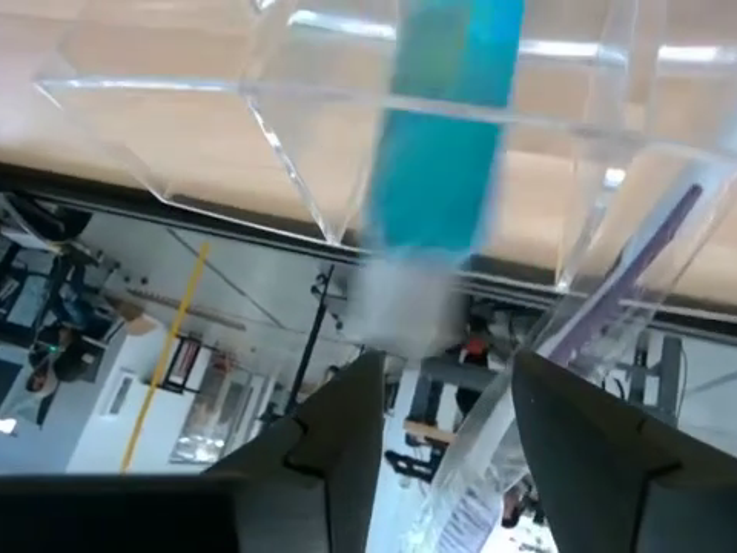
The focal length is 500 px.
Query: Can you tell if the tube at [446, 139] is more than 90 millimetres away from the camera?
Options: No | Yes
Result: Yes
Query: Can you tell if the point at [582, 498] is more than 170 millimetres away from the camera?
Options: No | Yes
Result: No
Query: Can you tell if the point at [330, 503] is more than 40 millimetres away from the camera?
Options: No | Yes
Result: Yes
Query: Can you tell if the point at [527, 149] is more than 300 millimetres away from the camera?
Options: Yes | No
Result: No
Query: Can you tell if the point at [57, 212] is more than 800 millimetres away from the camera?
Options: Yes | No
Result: No
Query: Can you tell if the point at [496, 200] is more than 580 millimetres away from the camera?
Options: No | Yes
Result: No
